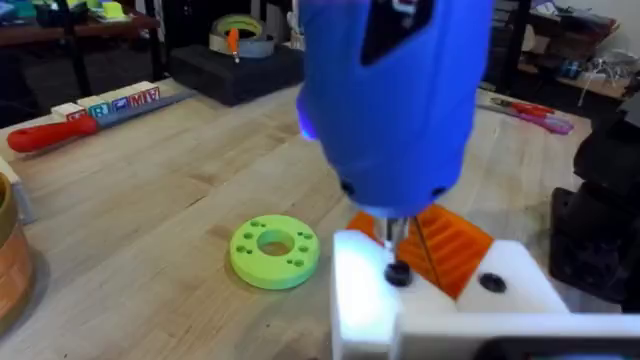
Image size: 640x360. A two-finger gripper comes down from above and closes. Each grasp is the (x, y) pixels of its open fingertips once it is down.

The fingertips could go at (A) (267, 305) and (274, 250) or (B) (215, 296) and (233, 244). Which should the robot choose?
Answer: A

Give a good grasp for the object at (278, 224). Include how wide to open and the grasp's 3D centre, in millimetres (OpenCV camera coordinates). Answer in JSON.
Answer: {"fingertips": [[276, 254], [327, 257]], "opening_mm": 53, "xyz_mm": [-16, 74, 374]}

